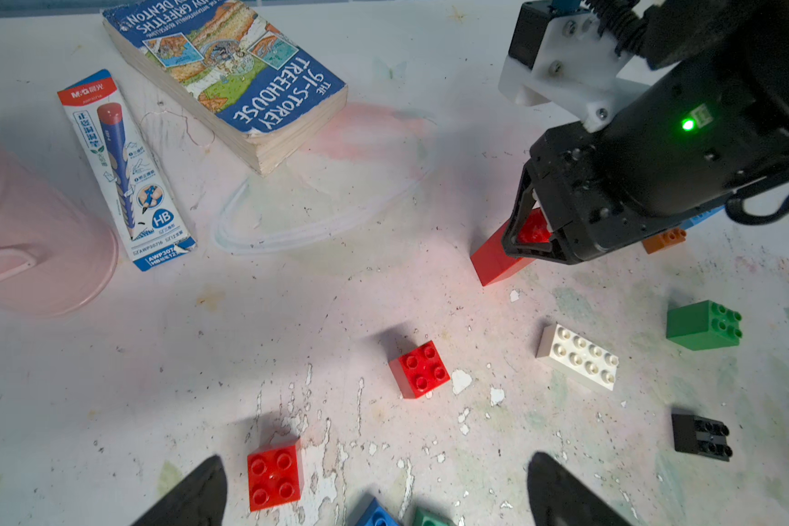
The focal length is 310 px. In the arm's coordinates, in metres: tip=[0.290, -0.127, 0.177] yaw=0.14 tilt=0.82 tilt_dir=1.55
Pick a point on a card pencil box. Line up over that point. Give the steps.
Card pencil box: at (125, 172)
Spot straight below the gripper: (342, 422)
Error right in the image: about -0.200 m
Error up in the image: about 0.195 m
Image right, in the arm's axes = (cos(yaw), sin(yaw)) = (cos(0.14), sin(0.14)) = (0.990, 0.140)
Image up, in the arm's axes = (-sin(yaw), cos(yaw)) = (-0.140, 0.990)
Move = error right * image right + error up * image up = -0.200 * (0.990, 0.140) + 0.195 * (-0.140, 0.990) = (-0.225, 0.165) m
Goal = tip + move = (0.290, -0.127) + (-0.225, 0.165) = (0.065, 0.038) m
Distance to move = sqrt((-0.225)^2 + 0.165^2) = 0.279 m
Lined up before moving (within 0.02 m)? 0.279 >= 0.02, so no
